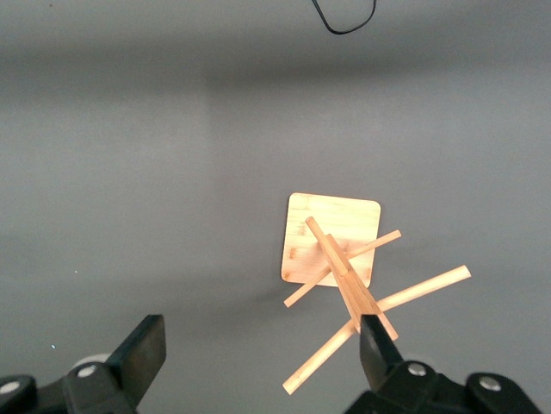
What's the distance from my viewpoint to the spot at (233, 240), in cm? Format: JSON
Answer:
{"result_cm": 60.6}
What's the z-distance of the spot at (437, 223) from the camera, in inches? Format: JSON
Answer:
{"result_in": 23.4}
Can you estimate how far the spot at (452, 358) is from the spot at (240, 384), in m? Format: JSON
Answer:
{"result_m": 0.405}
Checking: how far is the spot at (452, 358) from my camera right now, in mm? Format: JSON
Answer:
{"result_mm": 623}
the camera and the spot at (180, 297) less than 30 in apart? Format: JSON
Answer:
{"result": true}
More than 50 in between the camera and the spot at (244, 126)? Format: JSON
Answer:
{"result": false}
